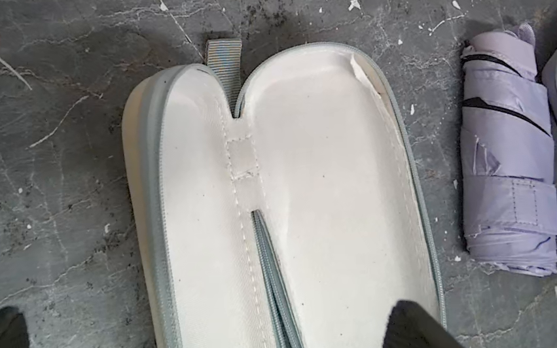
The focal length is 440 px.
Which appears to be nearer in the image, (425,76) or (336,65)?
(336,65)

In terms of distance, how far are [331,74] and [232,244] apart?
109mm

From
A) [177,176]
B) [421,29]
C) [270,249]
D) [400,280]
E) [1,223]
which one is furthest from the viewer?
[421,29]

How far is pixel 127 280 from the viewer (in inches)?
8.06

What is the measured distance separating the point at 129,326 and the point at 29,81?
0.370ft

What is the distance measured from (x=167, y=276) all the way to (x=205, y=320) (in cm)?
5.1

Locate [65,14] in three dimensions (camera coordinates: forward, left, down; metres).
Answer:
(0.184, 0.100, -0.069)

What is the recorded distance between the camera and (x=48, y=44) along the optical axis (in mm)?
180

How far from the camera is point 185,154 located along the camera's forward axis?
220 millimetres

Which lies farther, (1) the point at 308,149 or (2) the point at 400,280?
(2) the point at 400,280

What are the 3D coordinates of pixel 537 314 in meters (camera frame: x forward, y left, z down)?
(0.397, -0.191, 0.094)

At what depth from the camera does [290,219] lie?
0.851 feet

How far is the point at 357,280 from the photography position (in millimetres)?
288

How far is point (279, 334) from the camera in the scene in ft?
0.830

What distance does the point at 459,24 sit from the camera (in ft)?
1.183

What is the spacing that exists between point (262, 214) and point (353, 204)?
0.066 metres

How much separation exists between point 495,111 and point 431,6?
8.4cm

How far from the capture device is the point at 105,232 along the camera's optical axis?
198mm

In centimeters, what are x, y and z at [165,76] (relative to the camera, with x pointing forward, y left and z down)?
(19.6, 5.3, -4.3)

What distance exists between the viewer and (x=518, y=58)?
351 mm

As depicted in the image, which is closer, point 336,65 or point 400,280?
point 336,65

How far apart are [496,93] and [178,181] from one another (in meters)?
0.240

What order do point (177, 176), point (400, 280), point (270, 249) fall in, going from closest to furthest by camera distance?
point (177, 176) < point (270, 249) < point (400, 280)
